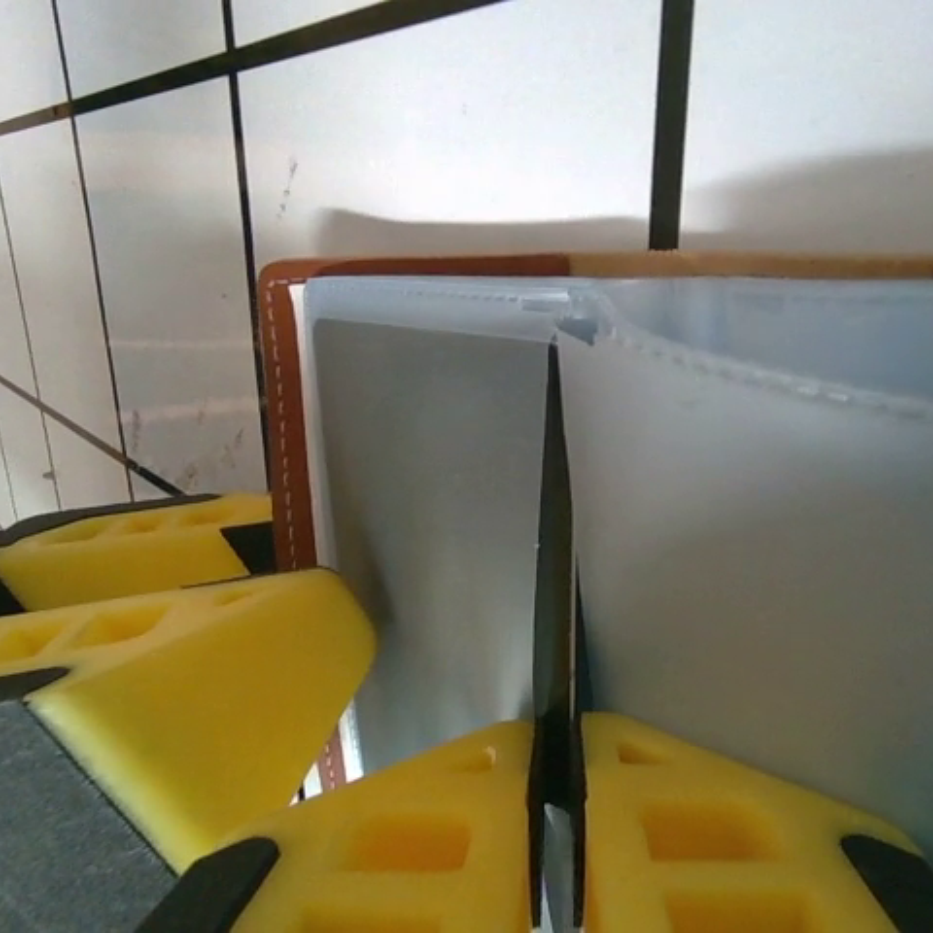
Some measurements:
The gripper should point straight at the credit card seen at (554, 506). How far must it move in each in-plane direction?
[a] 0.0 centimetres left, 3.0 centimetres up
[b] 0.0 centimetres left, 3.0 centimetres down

[a] 0.0 centimetres left, 3.0 centimetres up

